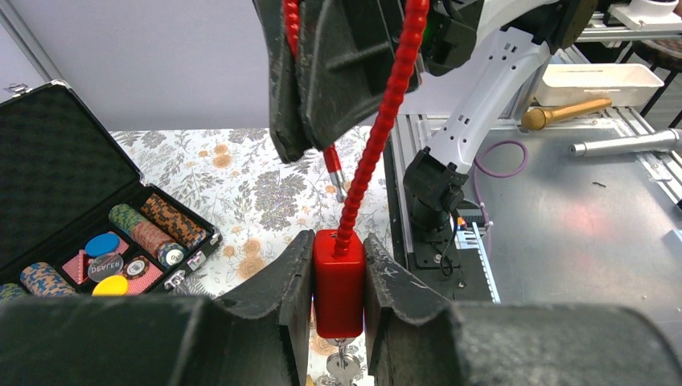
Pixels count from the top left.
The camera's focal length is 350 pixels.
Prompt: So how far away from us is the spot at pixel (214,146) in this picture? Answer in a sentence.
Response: The spot at pixel (214,146) is at a depth of 30.4 inches.

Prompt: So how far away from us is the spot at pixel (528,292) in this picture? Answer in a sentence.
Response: The spot at pixel (528,292) is at a depth of 20.7 inches.

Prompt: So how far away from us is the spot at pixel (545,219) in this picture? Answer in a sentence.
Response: The spot at pixel (545,219) is at a depth of 24.3 inches.

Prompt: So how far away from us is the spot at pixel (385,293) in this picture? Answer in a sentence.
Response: The spot at pixel (385,293) is at a depth of 3.3 inches.

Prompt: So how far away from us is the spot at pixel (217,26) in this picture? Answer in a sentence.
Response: The spot at pixel (217,26) is at a depth of 26.6 inches.

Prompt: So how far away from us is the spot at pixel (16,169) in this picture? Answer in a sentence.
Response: The spot at pixel (16,169) is at a depth of 20.9 inches.

